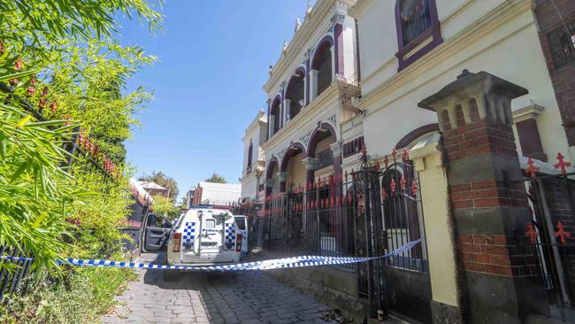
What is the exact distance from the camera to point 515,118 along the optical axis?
4.69m

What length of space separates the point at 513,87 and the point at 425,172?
1.15 metres

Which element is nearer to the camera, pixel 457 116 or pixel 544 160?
pixel 457 116

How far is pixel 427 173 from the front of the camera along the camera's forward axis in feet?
9.66

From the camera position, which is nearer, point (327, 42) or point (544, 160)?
point (544, 160)

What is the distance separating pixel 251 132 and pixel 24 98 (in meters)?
19.9

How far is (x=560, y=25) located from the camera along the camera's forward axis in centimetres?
436

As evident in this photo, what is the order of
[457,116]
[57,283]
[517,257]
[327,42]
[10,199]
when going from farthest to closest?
[327,42] > [57,283] > [457,116] > [517,257] > [10,199]

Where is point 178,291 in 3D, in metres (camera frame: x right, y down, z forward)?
(-2.52, 2.99, 6.03)

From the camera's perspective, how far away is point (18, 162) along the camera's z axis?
1.34 metres

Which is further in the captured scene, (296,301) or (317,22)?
(317,22)

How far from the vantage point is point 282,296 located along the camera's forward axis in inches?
225

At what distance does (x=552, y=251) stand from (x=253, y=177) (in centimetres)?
1773

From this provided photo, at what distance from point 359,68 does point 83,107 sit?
9188 millimetres

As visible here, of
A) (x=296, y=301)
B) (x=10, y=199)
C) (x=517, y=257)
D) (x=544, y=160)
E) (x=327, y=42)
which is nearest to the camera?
(x=10, y=199)

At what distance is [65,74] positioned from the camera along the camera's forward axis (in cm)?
246

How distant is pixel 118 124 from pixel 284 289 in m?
4.95

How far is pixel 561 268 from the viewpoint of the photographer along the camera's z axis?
10.4 ft

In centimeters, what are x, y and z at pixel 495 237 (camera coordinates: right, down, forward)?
(182, 66, 228)

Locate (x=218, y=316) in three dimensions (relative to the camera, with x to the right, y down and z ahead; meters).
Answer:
(-1.20, 2.67, 4.52)

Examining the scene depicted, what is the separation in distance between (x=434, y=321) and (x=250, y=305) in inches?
135

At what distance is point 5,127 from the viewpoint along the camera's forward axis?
106 centimetres

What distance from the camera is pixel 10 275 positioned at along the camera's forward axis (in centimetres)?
269
